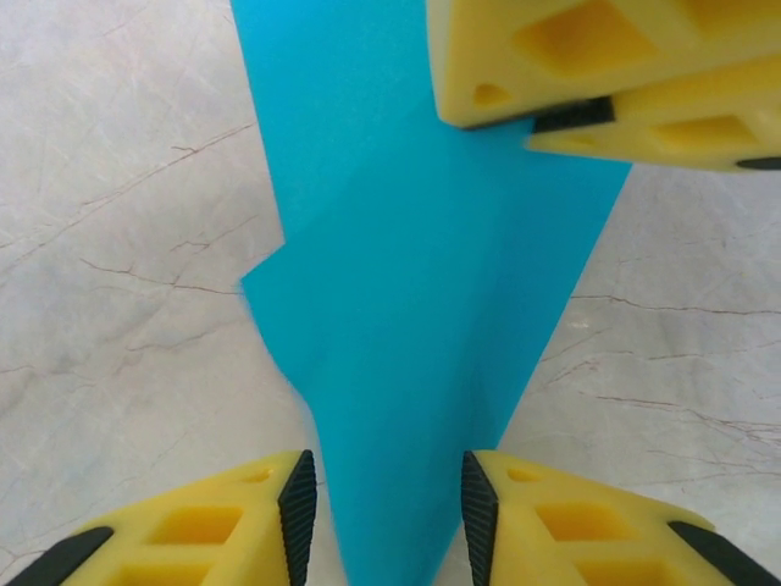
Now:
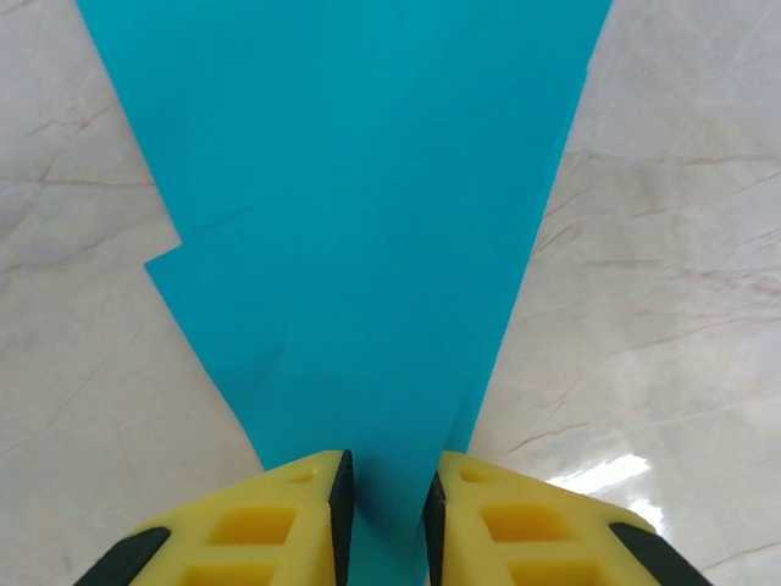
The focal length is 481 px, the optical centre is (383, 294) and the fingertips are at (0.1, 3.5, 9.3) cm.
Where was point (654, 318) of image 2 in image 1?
[666, 458]
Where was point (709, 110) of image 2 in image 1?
[738, 264]
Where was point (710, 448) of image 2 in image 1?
out of view
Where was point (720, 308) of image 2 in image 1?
[739, 458]
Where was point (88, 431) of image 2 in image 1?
[175, 477]
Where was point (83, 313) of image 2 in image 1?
[185, 386]
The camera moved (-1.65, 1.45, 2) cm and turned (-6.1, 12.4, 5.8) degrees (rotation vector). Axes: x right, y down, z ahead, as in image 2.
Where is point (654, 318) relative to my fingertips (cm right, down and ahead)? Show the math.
In image 1: (666, 458)
Lens distortion: small
With the camera's turn undone = (666, 458) rotated by (6.1, -12.4, -5.8) degrees = (545, 369)
Parallax in x = 545 − 654 = -109 px
Pixels from centre = 545 − 383 = 162 px
Depth = (focal length × move right − pixels from centre × move ahead) ÷ parallax = (481 × (-1.65) − 162 × 2) ÷ (-109) = (-793.65 − 324) ÷ (-109) = -1117.65 ÷ (-109) = 10.3 cm
Right of the camera = (x − centre x) × depth ÷ focal length = (654 − 383) × 10.3 ÷ 481 = 5.8 cm
Down from the camera = (y − centre y) × depth ÷ focal length = (318 − 294) × 10.3 ÷ 481 = 0.5 cm
From the fingertips = (right, down, depth) − fingertips = (5.8, 0.5, 10.3) − (0.1, 3.5, 9.3) = (5.7, -3.0, 1.0) cm
Between the fingers? no
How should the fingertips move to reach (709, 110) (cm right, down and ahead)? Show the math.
In image 1: (738, 264)
Lens distortion: small
With the camera's turn undone = (738, 264) rotated by (6.1, -12.4, -5.8) degrees = (595, 191)
Parallax in x = 595 − 709 = -114 px
Pixels from centre = 595 − 383 = 212 px
Depth = (focal length × move right − pixels from centre × move ahead) ÷ parallax = (481 × (-1.65) − 212 × 2) ÷ (-114) = (-793.65 − 424) ÷ (-114) = -1217.65 ÷ (-114) = 10.7 cm
Right of the camera ≈ 7.4 cm
Down from the camera ≈ -4.2 cm
From the fingertips = (right, down, depth) − fingertips = (7.4, -4.2, 10.7) − (0.1, 3.5, 9.3) = (7.3, -7.7, 1.4) cm
Between the fingers? no
